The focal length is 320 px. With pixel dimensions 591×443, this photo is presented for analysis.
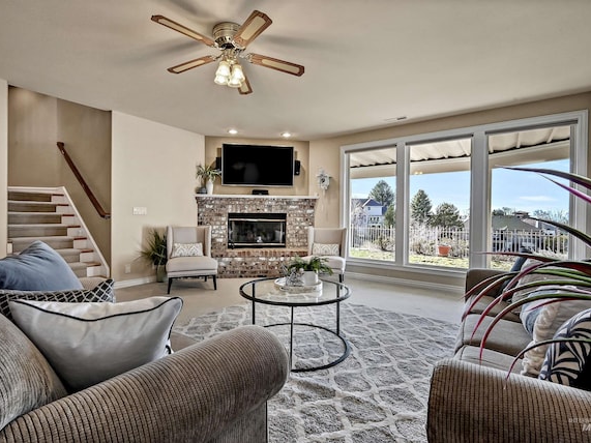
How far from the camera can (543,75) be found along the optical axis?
10.9 ft

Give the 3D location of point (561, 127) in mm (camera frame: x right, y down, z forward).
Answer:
(3270, -1152, 4060)

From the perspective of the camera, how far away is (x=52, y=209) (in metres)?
5.19

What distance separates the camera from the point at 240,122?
5058mm

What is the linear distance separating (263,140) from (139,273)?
3.18 metres

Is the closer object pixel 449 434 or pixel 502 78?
pixel 449 434

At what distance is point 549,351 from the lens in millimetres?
1076

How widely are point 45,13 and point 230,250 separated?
4061 millimetres

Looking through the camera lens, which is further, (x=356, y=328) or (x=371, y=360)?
(x=356, y=328)

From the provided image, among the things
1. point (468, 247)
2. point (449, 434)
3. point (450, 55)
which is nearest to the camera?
point (449, 434)

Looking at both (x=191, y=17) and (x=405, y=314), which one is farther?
(x=405, y=314)

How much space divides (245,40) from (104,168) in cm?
353

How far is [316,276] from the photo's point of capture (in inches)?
113

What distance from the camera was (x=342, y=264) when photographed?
486 cm

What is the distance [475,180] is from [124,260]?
5.20 m

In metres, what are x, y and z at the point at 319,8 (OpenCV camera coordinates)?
(0.16, -1.47, 2.23)

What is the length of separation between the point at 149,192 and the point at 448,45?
14.5ft

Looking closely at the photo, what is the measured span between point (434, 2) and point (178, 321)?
11.0 feet

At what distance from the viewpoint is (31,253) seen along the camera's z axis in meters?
1.54

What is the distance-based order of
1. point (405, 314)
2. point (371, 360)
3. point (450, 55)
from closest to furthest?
point (371, 360) → point (450, 55) → point (405, 314)

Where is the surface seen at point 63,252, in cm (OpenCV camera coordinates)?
(-326, 43, 446)

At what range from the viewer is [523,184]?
4.32m

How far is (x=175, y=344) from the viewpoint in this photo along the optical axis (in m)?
1.44
